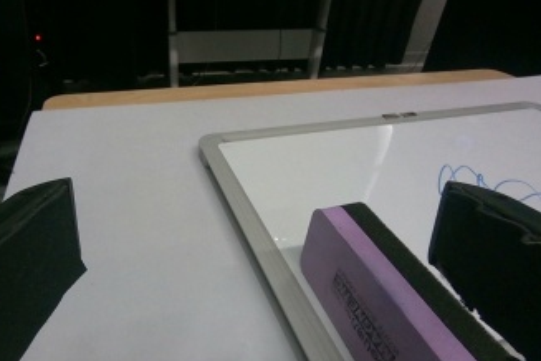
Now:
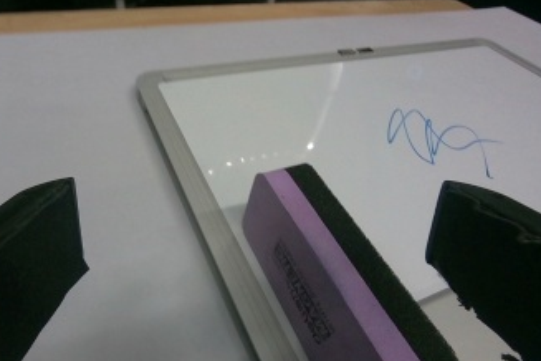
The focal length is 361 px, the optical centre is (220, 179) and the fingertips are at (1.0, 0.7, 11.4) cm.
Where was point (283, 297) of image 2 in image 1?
[343, 328]
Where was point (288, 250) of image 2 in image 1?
[347, 278]
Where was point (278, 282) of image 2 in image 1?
[338, 314]
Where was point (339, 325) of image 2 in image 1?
[403, 345]
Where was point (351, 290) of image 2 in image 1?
[413, 308]
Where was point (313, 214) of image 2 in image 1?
[370, 244]
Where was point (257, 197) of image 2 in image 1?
[314, 232]
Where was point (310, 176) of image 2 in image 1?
[364, 212]
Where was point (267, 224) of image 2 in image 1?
[325, 256]
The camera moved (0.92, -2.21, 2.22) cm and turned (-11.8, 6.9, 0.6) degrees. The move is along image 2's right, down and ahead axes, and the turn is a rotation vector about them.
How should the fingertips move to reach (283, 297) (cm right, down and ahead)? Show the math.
Match in image 1: (343, 328)
Lens distortion: small
Without the rotation = (343, 328) rotated by (11.8, -6.9, -0.6) degrees = (291, 243)
Disparity in y = 243 - 297 = -54 px
Pixels from centre = 243 - 179 = 64 px
Depth = (focal length * move down - pixels from centre * move ahead) / disparity = (361 * (-2.21) - 64 * 2.22) / (-54) = (-797.81 - 142.08) / (-54) = -939.89 / (-54) = 17.4 cm
Right of the camera = (x - centre x) * depth / focal length = (283 - 220) * 17.4 / 361 = 3.0 cm
Down from the camera = (y - centre y) * depth / focal length = (297 - 179) * 17.4 / 361 = 5.7 cm
From the fingertips = (right, down, depth) - fingertips = (3.0, 5.7, 17.4) - (1.0, 0.7, 11.4) = (2.0, 5.0, 6.0) cm
Would closing now pinch that exact spot? no
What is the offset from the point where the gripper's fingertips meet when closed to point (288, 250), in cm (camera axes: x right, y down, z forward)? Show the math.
Match in image 1: (347, 278)
Lens distortion: small
Without the rotation = (347, 278) rotated by (11.8, -6.9, -0.6) degrees = (297, 198)
Disparity in y = 198 - 250 = -52 px
Pixels from centre = 198 - 179 = 19 px
Depth = (focal length * move down - pixels from centre * move ahead) / disparity = (361 * (-2.21) - 19 * 2.22) / (-52) = (-797.81 - 42.18) / (-52) = -839.99 / (-52) = 16.2 cm
Right of the camera = (x - centre x) * depth / focal length = (288 - 220) * 16.2 / 361 = 3.1 cm
Down from the camera = (y - centre y) * depth / focal length = (250 - 179) * 16.2 / 361 = 3.2 cm
From the fingertips = (right, down, depth) - fingertips = (3.1, 3.2, 16.2) - (1.0, 0.7, 11.4) = (2.1, 2.5, 4.8) cm
Would closing now pinch that exact spot? no
